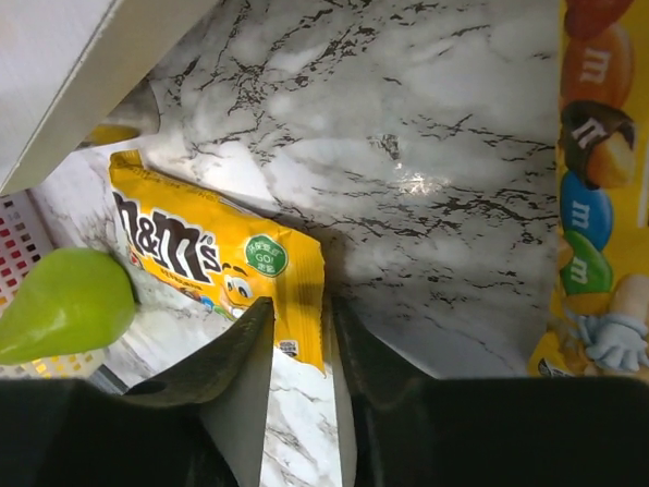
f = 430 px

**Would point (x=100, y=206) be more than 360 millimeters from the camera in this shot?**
No.

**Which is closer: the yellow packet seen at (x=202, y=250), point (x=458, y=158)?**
Point (x=458, y=158).

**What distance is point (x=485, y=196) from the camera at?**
99 millimeters.

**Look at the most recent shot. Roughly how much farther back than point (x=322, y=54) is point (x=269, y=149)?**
29 millimeters.

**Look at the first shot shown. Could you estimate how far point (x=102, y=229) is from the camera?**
295 millimeters.

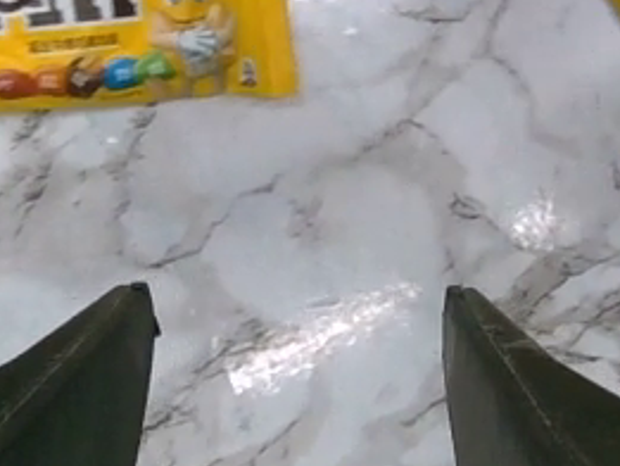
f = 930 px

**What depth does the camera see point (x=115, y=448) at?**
127 millimeters.

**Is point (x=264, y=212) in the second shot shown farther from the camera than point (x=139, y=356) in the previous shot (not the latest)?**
No.

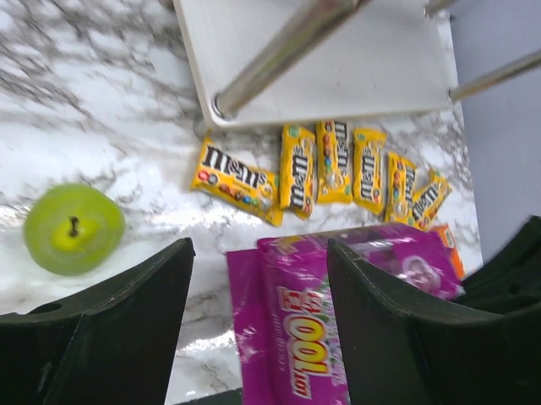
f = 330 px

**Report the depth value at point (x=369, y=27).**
488 millimeters.

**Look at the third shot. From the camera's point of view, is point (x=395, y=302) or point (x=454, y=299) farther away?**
Point (x=454, y=299).

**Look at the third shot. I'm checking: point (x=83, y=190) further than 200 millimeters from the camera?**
Yes.

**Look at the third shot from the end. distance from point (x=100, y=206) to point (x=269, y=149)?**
185 millimeters.

